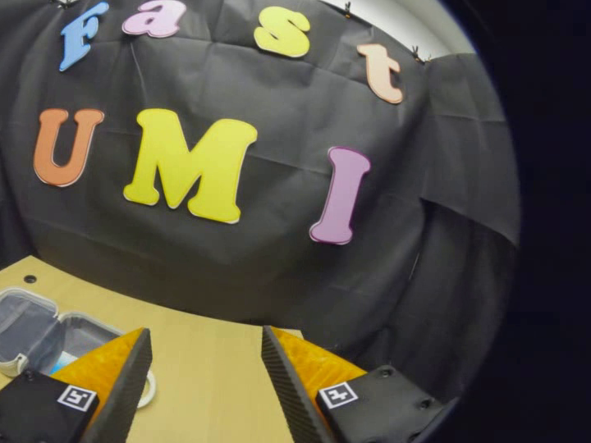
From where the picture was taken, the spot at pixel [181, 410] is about 40.3 centimetres away.
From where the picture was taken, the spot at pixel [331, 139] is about 78.2 centimetres away.
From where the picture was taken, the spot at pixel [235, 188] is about 73.7 centimetres away.
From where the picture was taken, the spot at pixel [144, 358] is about 10.5 centimetres away.
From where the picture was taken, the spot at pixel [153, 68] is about 63.4 centimetres away.
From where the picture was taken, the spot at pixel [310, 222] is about 79.7 centimetres away.
